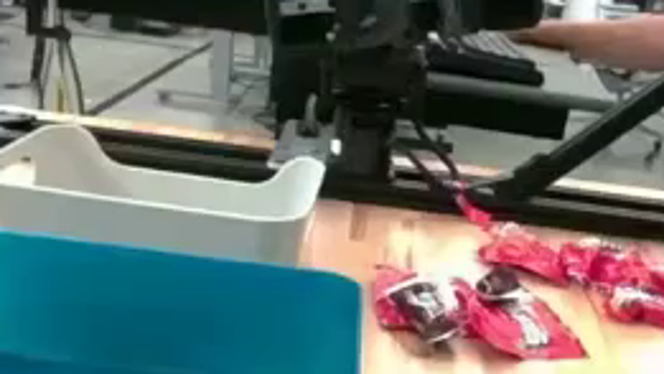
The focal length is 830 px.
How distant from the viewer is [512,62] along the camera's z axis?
3.547 ft

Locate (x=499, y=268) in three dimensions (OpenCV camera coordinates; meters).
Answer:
(0.130, 0.064, 0.632)

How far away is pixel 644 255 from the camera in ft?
2.305

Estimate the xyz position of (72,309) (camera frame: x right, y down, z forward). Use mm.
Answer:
(-135, 64, 427)

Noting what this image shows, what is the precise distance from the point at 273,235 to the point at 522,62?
28.26 inches

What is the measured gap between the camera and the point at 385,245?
0.652 metres

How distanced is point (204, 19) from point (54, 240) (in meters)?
0.740

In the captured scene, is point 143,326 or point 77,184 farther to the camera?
point 77,184

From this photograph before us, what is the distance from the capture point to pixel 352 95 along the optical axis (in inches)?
29.31

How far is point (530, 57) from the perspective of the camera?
3.633 ft

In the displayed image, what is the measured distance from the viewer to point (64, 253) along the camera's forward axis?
420 mm

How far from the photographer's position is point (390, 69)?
0.708 m

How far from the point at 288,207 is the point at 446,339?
144 mm

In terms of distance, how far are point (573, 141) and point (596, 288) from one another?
17.0cm

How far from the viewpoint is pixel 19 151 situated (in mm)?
532

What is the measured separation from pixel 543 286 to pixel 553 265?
0.087 ft

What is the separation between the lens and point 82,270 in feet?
1.384

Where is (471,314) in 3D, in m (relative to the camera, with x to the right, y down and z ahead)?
(0.091, 0.084, 0.532)

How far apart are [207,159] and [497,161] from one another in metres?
0.340
